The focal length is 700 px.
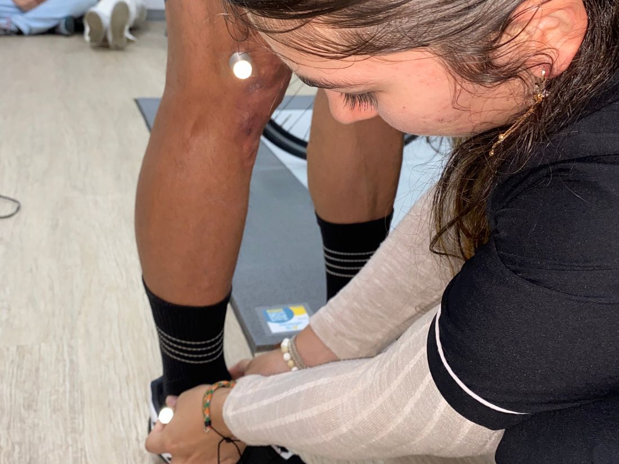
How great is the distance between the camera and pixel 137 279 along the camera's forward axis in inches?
48.8

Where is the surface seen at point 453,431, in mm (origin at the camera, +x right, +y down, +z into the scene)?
(125, 173, 608)

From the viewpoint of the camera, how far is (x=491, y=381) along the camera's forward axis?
21.2 inches

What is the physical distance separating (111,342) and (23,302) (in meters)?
0.19

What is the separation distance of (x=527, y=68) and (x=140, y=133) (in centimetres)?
168

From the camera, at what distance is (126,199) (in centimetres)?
156

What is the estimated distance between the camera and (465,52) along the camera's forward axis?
0.47 meters

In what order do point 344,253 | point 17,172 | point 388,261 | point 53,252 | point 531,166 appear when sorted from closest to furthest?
point 531,166 → point 388,261 → point 344,253 → point 53,252 → point 17,172

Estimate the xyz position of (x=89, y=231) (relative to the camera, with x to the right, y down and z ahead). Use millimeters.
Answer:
(-443, -1, 1407)

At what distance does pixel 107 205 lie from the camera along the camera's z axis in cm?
153

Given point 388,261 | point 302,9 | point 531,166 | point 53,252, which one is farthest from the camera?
point 53,252

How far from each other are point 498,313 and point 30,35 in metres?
3.61

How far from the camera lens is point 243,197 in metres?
0.80

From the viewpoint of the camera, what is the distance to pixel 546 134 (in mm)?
526

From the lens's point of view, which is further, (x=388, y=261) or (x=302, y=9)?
(x=388, y=261)

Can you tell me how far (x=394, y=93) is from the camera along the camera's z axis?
0.52m

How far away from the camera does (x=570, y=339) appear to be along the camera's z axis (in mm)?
506

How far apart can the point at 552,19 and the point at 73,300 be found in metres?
0.93

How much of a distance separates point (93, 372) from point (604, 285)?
2.46 ft

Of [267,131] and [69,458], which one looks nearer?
[69,458]

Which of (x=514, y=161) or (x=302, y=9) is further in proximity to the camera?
(x=514, y=161)

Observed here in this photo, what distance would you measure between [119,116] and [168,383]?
4.86 feet

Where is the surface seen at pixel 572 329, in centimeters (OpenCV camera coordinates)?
(19, 7, 50)
